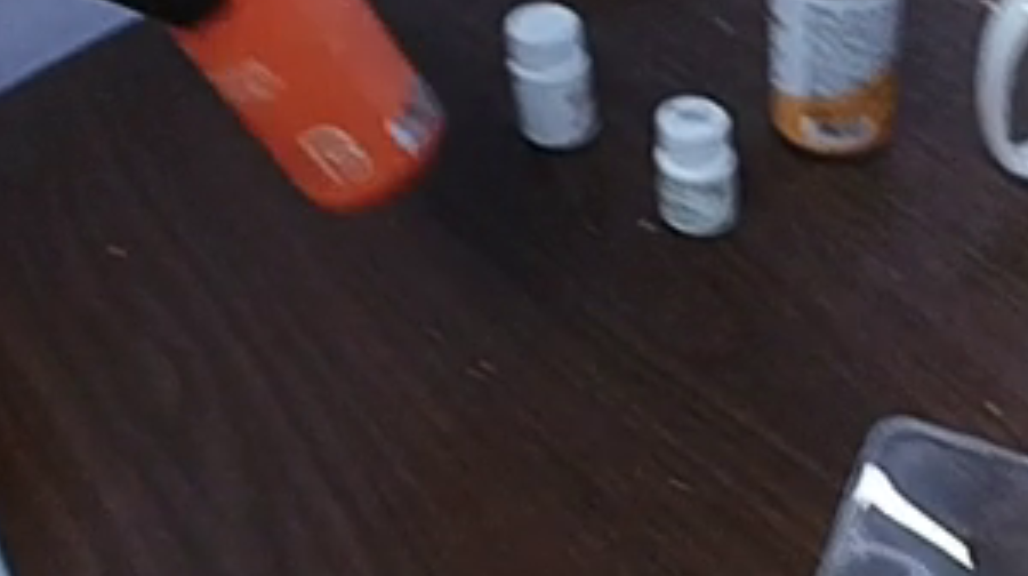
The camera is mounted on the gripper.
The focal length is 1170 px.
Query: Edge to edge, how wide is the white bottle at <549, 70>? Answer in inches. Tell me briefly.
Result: The white bottle at <549, 70> is approximately 1.4in in width.
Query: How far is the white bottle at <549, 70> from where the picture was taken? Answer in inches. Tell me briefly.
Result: The white bottle at <549, 70> appears at a camera distance of 19.4in.
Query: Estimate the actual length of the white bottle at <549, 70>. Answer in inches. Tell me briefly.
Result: The estimate for the length of the white bottle at <549, 70> is 2.5in.
